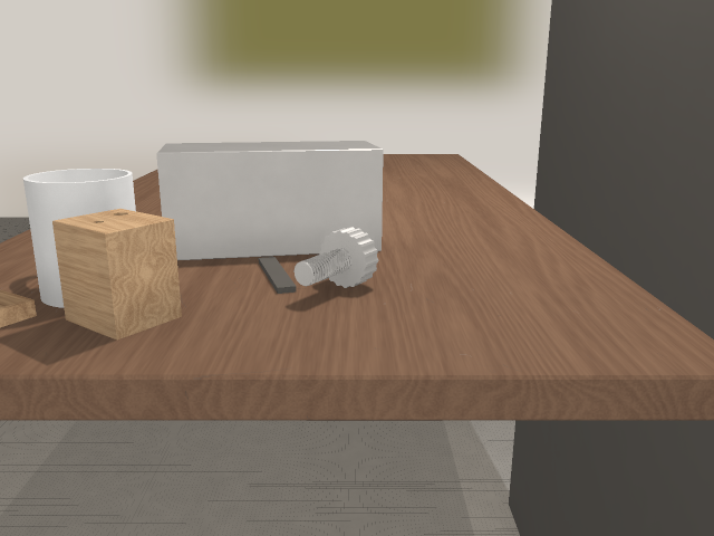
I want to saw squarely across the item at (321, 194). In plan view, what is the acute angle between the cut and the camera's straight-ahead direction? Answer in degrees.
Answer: 11°.
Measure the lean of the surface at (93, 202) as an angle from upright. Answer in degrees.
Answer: 0°.
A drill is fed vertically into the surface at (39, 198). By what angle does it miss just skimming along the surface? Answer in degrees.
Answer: 0°.
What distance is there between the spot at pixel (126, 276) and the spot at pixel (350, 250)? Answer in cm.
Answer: 17.6 cm.
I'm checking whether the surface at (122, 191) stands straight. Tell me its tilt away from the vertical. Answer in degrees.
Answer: 0°.
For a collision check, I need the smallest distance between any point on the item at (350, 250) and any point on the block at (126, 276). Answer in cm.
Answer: 8.6 cm.
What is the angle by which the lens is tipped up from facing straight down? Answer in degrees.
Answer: 73°.
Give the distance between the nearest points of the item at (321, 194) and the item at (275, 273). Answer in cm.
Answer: 2.0 cm.
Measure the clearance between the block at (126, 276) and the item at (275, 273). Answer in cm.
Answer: 8.2 cm.
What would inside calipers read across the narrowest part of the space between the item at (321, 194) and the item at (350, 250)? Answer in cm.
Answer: 7.6 cm.
